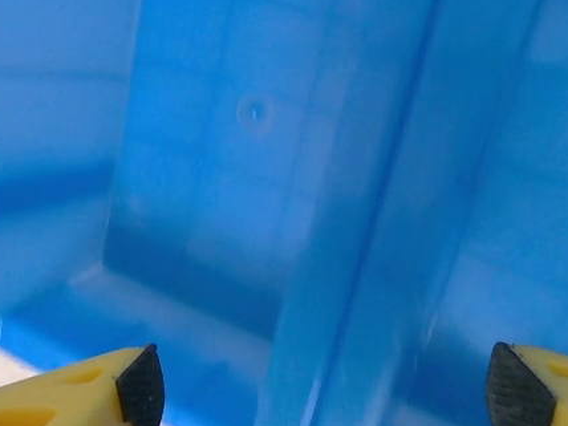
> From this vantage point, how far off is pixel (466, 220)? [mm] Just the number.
184
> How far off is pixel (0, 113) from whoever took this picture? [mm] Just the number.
179
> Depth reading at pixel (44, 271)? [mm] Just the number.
227
